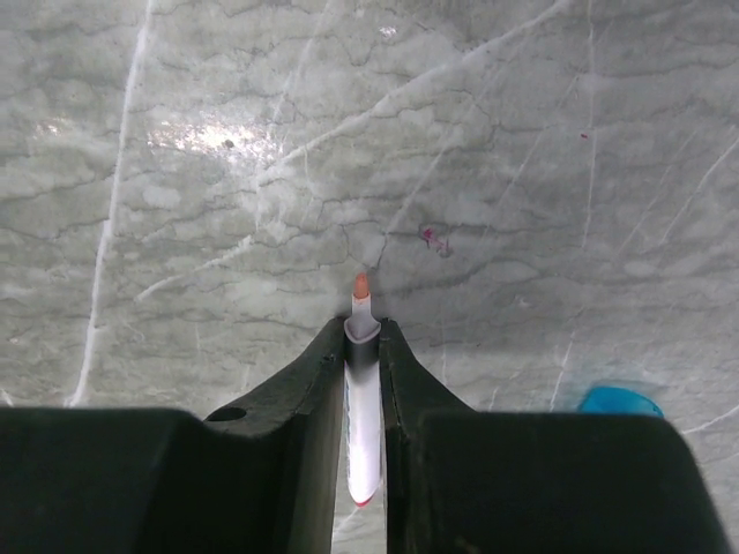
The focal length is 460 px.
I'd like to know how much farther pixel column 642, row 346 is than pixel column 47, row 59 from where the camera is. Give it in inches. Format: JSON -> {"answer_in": 1.9}
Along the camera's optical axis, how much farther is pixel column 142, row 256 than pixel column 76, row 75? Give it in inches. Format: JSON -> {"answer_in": 1.1}
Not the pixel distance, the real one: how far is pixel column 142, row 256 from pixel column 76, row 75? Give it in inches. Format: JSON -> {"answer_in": 2.0}
